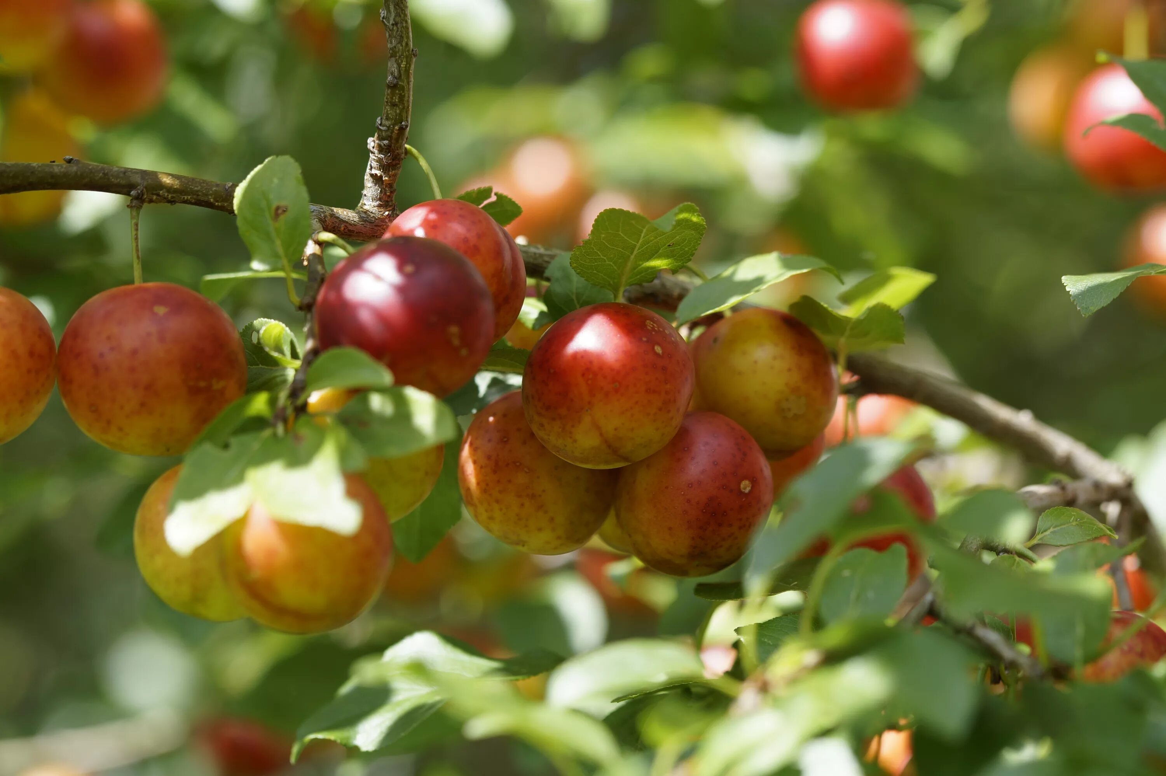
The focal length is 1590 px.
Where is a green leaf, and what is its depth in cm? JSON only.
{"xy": [405, 690], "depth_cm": 26.5}
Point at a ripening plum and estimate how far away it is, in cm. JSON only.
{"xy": [148, 367], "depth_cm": 23.1}
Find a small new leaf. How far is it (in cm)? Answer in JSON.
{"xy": [745, 282], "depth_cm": 26.8}
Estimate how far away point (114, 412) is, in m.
0.232
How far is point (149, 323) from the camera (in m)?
0.232
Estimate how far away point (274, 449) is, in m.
0.214
